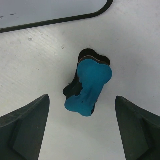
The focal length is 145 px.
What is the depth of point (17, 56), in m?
0.172
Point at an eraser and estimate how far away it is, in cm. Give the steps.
Location: (89, 85)
Endpoints: (74, 111), (100, 54)
Size in pixels = sqrt((100 - 74)^2 + (111 - 54)^2) = 63 px
True size: about 7.4 cm
Depth = focal length * true size / size in pixels = 145 * 7.4 / 63 = 17.0 cm
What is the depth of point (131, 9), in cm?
14.8
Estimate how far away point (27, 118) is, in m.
0.091
